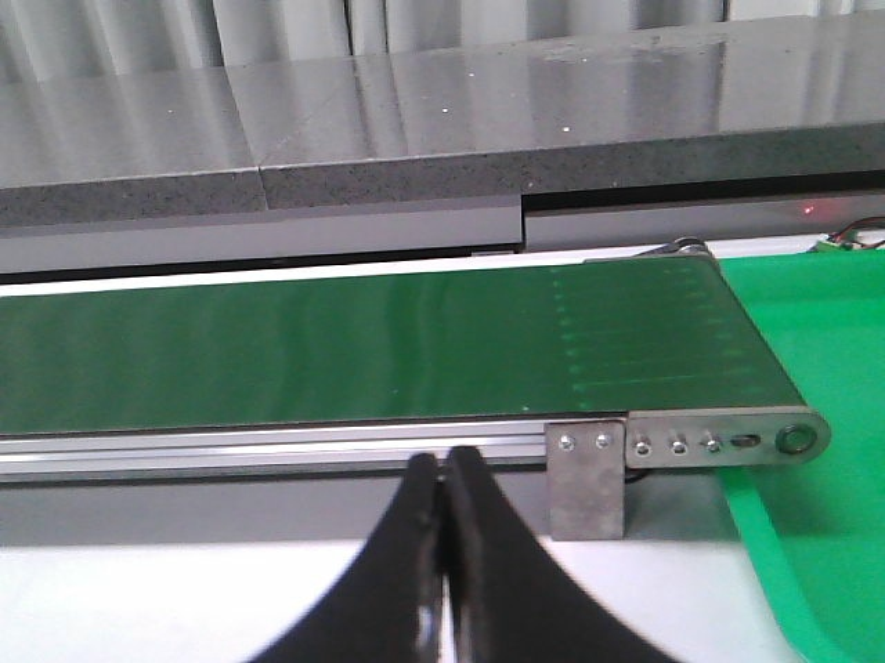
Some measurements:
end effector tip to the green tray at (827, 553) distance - 263 mm
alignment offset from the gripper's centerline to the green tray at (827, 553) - right: 171 mm, then down: 135 mm
